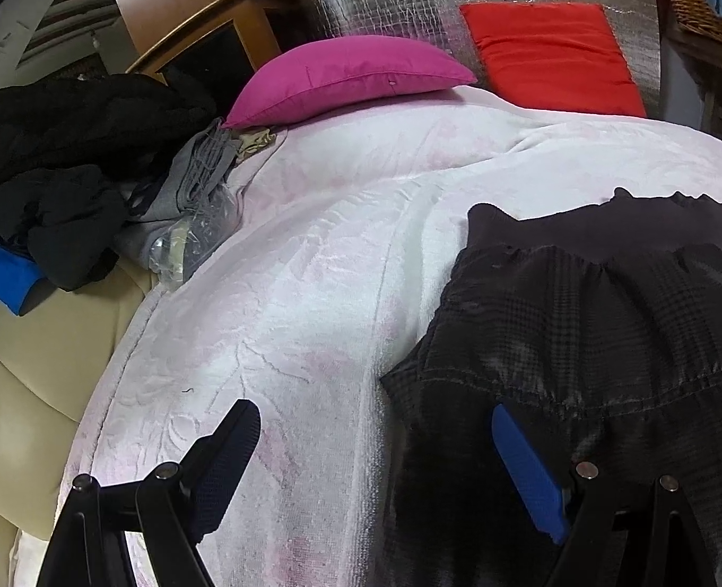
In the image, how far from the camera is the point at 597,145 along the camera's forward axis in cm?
36.3

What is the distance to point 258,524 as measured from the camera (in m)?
0.17

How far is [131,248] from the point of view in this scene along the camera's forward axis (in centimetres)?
41.6

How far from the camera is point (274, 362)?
0.27 metres

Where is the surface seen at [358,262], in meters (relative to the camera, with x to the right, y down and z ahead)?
(-0.002, -0.030, 0.320)

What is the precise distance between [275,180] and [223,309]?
272 mm

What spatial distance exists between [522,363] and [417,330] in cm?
10.9

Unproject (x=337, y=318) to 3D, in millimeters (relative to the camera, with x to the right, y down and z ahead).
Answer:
(-20, 21, 276)

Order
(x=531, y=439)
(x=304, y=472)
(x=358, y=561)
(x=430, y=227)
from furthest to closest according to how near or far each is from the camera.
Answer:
(x=430, y=227)
(x=304, y=472)
(x=358, y=561)
(x=531, y=439)

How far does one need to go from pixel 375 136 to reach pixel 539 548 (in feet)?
1.71

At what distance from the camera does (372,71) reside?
15.69 inches

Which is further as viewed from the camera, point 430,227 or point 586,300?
point 430,227

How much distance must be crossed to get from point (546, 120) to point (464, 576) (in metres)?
0.63

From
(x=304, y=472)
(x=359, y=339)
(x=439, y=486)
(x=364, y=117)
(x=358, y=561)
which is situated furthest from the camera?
(x=364, y=117)

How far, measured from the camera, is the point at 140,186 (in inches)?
16.69

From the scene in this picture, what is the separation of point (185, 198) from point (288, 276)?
0.24 metres

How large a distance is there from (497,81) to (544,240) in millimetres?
579

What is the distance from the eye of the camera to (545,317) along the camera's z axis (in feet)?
0.51

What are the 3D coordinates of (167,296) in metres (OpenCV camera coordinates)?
(-0.299, 0.000, 0.437)

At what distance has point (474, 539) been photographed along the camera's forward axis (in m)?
0.09

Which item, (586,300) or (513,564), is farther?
(586,300)

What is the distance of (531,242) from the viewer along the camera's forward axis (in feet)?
0.74
